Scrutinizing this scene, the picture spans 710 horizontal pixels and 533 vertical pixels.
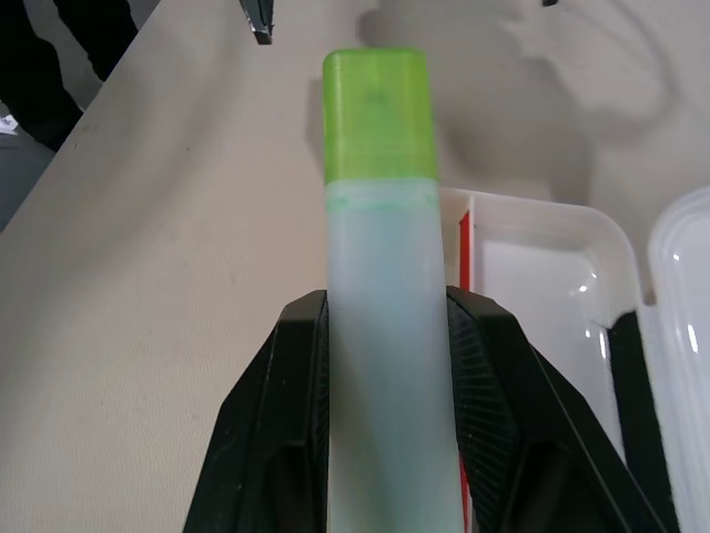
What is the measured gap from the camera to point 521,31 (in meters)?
0.223

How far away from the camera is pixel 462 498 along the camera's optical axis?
0.080 metres

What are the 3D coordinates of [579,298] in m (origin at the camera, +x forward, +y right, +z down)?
(0.152, 0.081, 0.011)

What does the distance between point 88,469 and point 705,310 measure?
203mm

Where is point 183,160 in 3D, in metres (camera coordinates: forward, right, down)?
(0.180, -0.068, -0.044)

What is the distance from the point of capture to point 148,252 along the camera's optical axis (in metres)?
0.160

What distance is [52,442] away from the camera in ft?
0.427

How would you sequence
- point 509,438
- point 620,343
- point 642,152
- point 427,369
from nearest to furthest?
point 509,438 < point 427,369 < point 620,343 < point 642,152

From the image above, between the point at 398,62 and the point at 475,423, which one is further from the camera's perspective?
the point at 398,62

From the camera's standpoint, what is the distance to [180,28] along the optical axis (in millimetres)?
216

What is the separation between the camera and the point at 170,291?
154 mm

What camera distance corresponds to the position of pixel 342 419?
83mm

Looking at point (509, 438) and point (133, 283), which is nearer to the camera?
point (509, 438)

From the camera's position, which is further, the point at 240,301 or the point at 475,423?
the point at 240,301

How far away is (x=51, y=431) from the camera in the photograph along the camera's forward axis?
0.132 metres

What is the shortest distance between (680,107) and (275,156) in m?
0.188

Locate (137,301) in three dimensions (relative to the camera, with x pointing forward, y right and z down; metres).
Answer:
(0.152, -0.074, 0.012)

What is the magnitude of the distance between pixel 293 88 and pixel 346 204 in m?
0.130

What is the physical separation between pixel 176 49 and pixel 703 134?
0.809 ft

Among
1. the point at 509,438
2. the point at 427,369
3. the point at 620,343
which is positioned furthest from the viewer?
the point at 620,343

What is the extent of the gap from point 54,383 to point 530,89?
0.226m

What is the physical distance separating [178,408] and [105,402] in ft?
0.075

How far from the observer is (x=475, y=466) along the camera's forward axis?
0.234 ft
